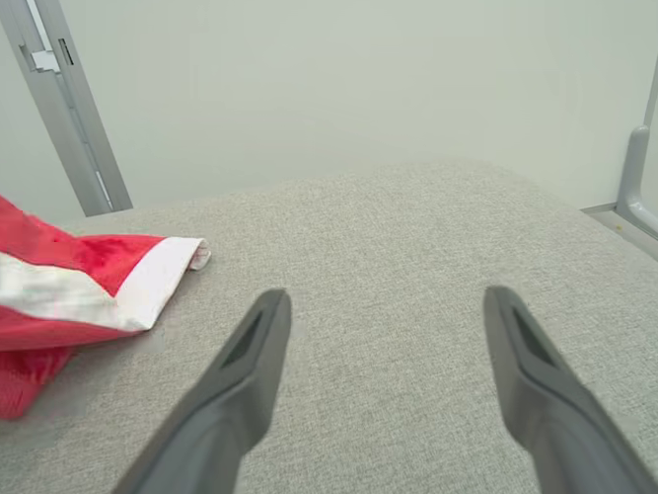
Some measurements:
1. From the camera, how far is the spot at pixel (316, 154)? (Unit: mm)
808 millimeters
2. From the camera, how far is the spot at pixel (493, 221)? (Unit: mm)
390 millimeters
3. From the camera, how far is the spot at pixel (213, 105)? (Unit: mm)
738 millimeters
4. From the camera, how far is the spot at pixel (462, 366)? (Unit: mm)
254 millimeters
